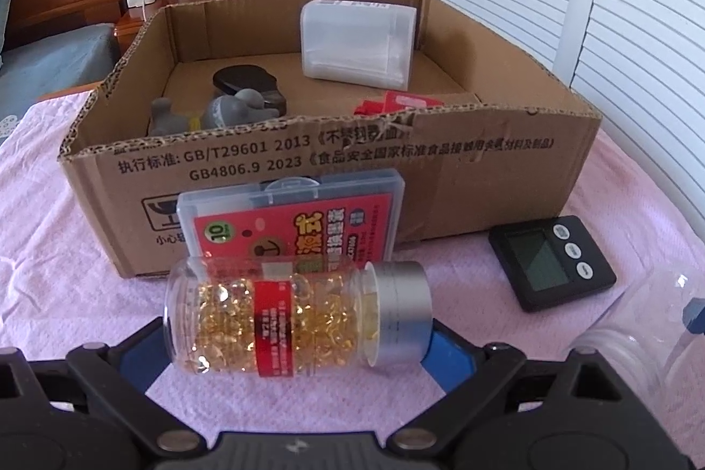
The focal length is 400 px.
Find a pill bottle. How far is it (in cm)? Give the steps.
Position in the image: (272, 318)
Edge pixels: (164, 317), (432, 318)
Apparent span = sqrt((432 - 164)^2 + (318 - 317)^2) = 268 px
True span ≈ 8.8 cm
Depth = focal length * true span / apparent span = 400 * 8.8 / 268 = 13.1 cm
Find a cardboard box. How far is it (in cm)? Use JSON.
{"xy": [496, 155], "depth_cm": 16.1}
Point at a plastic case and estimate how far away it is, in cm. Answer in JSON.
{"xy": [350, 41], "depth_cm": 26.6}
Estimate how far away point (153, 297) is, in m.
0.181
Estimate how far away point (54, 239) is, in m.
0.210
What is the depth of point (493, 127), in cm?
15.0
